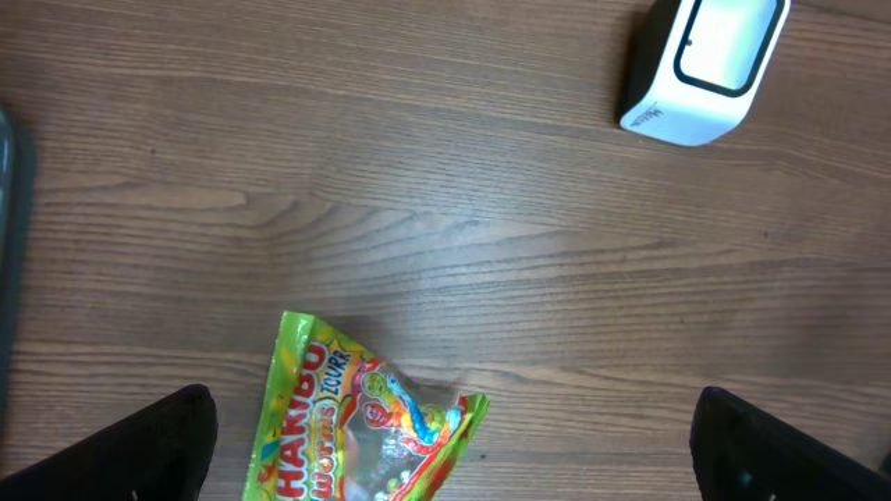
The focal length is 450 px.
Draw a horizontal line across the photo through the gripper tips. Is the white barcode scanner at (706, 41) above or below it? In the photo, the white barcode scanner at (706, 41) is above the gripper tips.
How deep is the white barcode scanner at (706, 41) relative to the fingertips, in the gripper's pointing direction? The white barcode scanner at (706, 41): 31.0 cm.
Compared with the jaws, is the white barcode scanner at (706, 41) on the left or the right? Going by the photo, right.
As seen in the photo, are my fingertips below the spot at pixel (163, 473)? No.
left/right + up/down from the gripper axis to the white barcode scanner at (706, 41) It's 19.8 cm right and 6.7 cm up in the gripper's frame.
